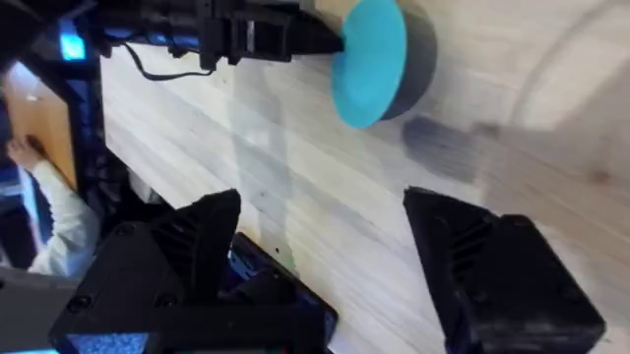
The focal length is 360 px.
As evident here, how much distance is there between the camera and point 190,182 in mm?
613

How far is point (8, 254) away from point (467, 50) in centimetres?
300.3

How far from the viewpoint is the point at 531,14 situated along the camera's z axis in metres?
0.256

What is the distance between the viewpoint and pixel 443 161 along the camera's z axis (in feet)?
1.063

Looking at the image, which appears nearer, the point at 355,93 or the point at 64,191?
the point at 355,93

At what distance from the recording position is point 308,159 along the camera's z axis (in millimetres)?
428

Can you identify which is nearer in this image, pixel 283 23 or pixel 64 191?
pixel 283 23

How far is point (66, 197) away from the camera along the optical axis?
1.215m

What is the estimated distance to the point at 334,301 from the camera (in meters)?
0.466

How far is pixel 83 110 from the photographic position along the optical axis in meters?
1.110

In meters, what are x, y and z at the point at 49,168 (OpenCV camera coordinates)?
(-0.973, -0.011, 1.297)

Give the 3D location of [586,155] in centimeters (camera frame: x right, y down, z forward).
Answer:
(19.0, -1.1, 25.6)

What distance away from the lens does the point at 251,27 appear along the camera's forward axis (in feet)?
0.999

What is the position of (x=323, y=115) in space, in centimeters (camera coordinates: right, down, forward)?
(0.4, -6.2, 39.6)

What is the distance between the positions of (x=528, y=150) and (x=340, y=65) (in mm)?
183

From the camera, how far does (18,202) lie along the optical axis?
2198mm

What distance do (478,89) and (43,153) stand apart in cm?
158.9

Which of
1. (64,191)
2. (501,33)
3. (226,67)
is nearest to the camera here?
(501,33)

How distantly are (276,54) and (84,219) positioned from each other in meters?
1.201

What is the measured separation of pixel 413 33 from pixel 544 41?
10.0 centimetres

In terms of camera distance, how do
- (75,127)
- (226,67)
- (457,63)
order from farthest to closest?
(75,127) → (226,67) → (457,63)

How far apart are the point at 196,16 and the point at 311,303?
14.26 inches

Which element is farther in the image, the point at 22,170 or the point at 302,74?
the point at 22,170
